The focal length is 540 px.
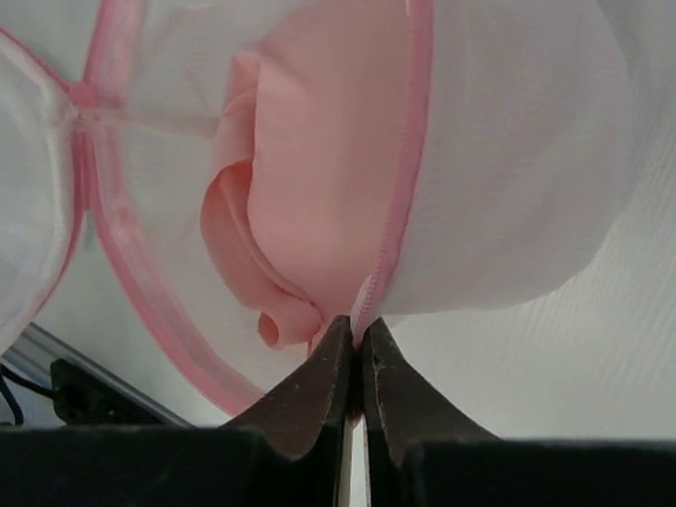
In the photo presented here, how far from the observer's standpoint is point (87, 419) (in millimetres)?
520

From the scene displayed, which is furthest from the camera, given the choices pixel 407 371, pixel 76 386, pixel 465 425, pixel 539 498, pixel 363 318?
pixel 76 386

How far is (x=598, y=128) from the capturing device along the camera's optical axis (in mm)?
220

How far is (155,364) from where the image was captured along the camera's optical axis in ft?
1.53

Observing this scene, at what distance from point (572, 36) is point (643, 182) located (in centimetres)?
7.1

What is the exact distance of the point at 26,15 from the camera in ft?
1.38

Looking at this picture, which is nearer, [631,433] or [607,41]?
[607,41]

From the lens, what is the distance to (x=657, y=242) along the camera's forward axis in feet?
0.76

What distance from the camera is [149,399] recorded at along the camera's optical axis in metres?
0.49

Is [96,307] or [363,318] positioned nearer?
[363,318]

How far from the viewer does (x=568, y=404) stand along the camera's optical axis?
27.7 cm

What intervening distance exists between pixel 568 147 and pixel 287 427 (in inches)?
7.48

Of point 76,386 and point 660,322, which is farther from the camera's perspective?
point 76,386

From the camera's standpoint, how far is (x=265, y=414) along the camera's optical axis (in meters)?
0.08

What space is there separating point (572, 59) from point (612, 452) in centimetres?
21.8

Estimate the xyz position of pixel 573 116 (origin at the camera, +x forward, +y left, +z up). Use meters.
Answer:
(0.217, -0.098, 0.057)

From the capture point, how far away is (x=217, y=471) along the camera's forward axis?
3.3 centimetres

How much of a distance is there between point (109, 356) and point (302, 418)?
476 mm

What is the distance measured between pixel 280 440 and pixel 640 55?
22.4 centimetres

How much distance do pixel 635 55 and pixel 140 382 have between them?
0.45m

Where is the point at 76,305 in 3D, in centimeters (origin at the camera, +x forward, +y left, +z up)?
(50.7, 23.9, -4.8)

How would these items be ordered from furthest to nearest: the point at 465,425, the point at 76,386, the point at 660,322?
the point at 76,386 → the point at 660,322 → the point at 465,425

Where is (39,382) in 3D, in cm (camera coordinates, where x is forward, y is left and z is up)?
(58.9, 31.7, -13.7)
